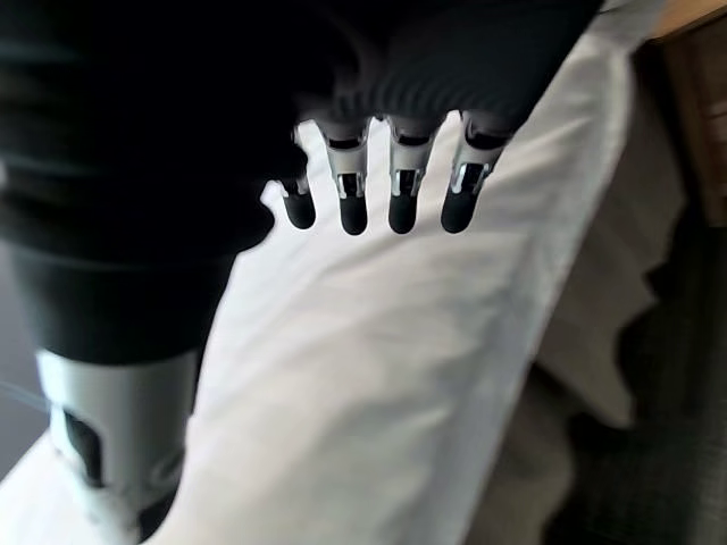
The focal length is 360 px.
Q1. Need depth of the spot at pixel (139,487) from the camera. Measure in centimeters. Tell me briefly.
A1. The spot at pixel (139,487) sits 7.1 centimeters from the camera.

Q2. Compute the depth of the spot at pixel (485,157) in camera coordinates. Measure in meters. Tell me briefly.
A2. The spot at pixel (485,157) sits 0.127 meters from the camera.

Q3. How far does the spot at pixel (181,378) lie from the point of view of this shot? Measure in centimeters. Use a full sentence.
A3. In this image, the depth of the spot at pixel (181,378) is roughly 6.9 centimeters.

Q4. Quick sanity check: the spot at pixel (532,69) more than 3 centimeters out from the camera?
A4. yes

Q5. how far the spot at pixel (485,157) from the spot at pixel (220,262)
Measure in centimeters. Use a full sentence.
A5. A straight line from the spot at pixel (485,157) to the spot at pixel (220,262) would be 10.5 centimeters long.

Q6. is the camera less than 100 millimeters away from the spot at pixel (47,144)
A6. yes

